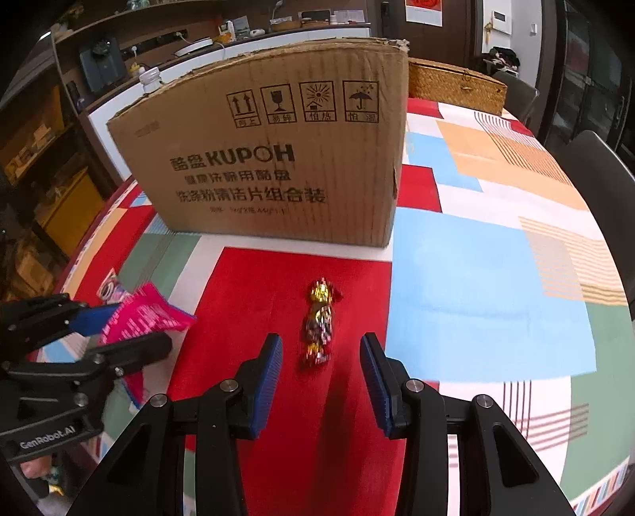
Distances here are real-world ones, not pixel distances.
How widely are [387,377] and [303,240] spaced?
14.7 centimetres

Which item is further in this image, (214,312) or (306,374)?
(214,312)

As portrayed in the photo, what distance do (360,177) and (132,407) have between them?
0.811ft

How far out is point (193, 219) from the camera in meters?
0.209

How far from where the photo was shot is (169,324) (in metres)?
0.120

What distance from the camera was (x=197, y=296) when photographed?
0.190 meters

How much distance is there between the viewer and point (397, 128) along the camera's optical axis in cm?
10.5

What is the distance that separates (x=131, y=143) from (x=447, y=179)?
31.7cm

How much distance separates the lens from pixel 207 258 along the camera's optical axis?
0.695ft

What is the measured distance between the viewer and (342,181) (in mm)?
142

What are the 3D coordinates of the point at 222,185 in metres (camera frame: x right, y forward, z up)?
(-0.073, 0.164, 0.065)

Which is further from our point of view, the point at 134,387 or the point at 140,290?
the point at 140,290

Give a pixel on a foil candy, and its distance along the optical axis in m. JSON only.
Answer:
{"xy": [319, 322], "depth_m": 0.150}

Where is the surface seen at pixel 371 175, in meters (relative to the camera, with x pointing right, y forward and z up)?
(0.029, 0.134, 0.057)

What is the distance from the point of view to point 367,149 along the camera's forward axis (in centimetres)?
11.9

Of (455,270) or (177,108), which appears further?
(455,270)

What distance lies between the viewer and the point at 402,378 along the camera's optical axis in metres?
0.085

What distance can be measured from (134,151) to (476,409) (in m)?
0.265
